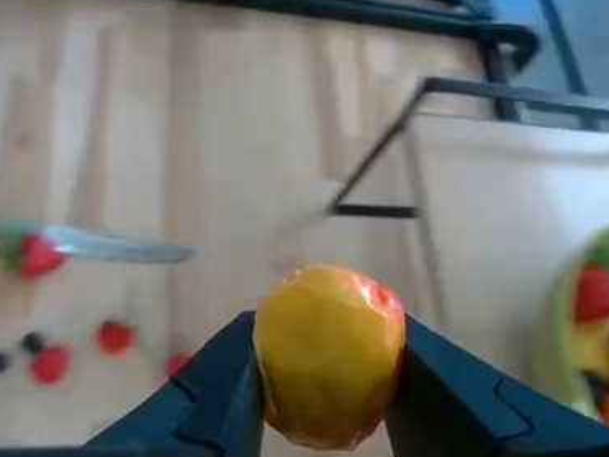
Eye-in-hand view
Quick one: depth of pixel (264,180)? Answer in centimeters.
Roughly 48.5 centimeters.

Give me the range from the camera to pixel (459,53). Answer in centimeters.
Roughly 62.9 centimeters.

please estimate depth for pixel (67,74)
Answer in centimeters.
The depth is 47.5 centimeters.

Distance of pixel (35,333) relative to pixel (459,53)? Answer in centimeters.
Just about 52.8 centimeters.

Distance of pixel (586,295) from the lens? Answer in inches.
It's about 10.8 inches away.

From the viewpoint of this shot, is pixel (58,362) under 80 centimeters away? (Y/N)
Y

